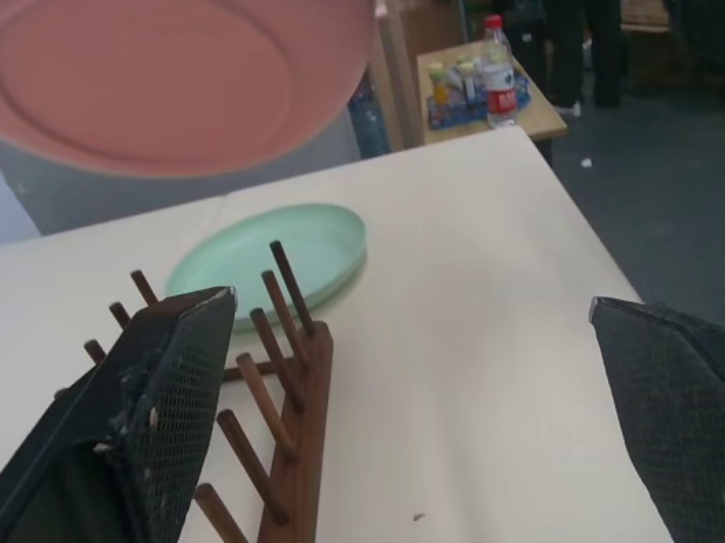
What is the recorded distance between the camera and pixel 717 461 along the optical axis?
66mm

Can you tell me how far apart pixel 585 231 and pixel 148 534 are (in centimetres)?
42.7

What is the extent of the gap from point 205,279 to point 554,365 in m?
0.329

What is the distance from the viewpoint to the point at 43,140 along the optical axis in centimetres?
21.4

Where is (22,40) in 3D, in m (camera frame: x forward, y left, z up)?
(0.174, 0.107, 0.073)

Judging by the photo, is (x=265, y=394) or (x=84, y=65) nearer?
(x=84, y=65)

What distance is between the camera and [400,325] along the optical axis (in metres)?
0.398

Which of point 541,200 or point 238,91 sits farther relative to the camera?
point 541,200

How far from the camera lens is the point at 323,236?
1.725 ft

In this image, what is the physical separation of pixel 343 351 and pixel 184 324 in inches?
12.48

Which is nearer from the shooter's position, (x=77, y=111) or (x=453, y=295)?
(x=77, y=111)

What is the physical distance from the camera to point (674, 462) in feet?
0.245

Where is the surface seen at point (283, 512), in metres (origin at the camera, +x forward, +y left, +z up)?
(0.262, 0.038, -0.118)

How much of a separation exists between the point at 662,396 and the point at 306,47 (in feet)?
0.539

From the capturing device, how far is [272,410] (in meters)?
0.265

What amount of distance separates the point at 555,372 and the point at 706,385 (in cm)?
26.8

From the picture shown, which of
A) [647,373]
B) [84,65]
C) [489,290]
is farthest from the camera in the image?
[489,290]

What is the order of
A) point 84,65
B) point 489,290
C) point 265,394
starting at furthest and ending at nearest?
point 489,290 → point 265,394 → point 84,65

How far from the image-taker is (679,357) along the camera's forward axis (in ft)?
0.244

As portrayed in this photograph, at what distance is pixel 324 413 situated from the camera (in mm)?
336

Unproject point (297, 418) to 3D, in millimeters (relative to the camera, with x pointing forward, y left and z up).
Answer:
(318, 38, -87)

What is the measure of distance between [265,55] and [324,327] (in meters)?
0.230

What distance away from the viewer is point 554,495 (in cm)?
25.8
